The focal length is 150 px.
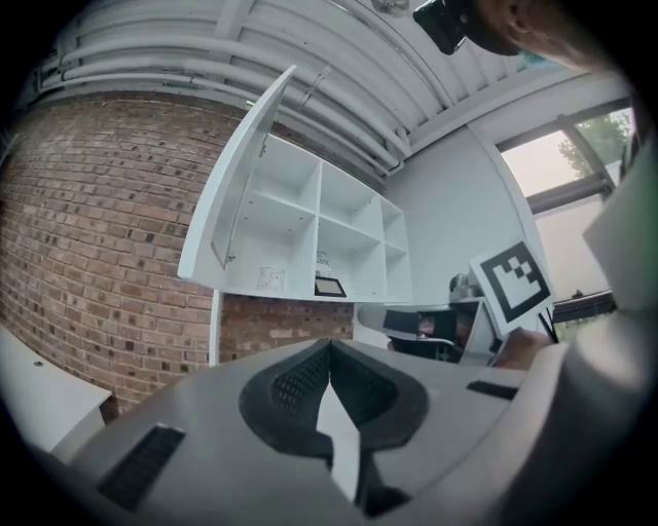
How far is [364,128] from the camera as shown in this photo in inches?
46.29

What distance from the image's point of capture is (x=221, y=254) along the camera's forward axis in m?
0.260

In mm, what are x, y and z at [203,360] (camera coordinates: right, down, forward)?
(-546, 424, 496)

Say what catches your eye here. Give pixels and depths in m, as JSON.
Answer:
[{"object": "cup", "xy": [270, 276], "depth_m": 0.672}]

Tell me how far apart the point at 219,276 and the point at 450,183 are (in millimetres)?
1634

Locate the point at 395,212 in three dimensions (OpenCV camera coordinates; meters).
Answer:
(0.472, -0.361, 1.030)

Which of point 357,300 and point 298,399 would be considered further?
point 357,300

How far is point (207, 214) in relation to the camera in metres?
0.126

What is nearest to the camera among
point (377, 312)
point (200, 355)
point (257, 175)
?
point (377, 312)

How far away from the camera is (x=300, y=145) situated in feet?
3.411

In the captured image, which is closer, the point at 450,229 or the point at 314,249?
the point at 314,249

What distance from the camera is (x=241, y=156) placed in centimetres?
19.4

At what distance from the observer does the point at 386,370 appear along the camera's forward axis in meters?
0.065

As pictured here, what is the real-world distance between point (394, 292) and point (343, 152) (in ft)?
4.437

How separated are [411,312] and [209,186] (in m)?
0.239

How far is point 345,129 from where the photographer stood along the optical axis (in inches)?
38.89

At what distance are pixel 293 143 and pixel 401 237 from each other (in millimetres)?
1078

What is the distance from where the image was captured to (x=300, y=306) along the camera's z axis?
808mm
